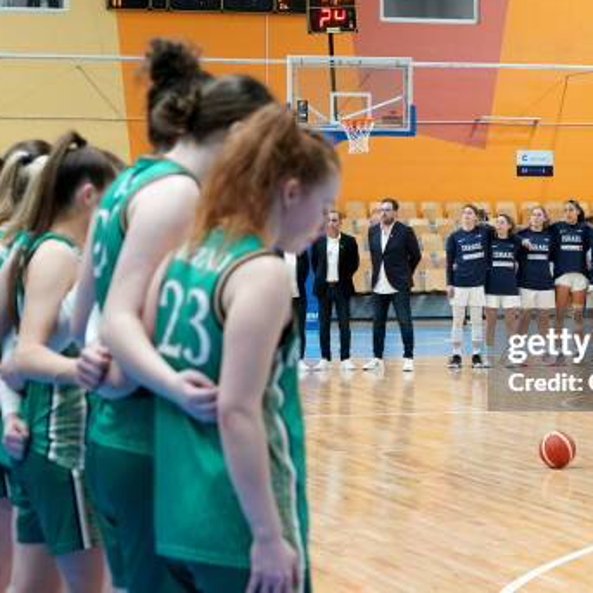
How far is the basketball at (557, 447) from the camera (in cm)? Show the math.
Endpoints: (557, 430), (557, 469)
Actual size ≈ 26.9 cm
Size in the image = 469 − 430 = 39 px
Focal length ≈ 1340 px
Depth = focal length × actual size / size in the image = 1340 × 26.9 / 39 = 924.3 cm
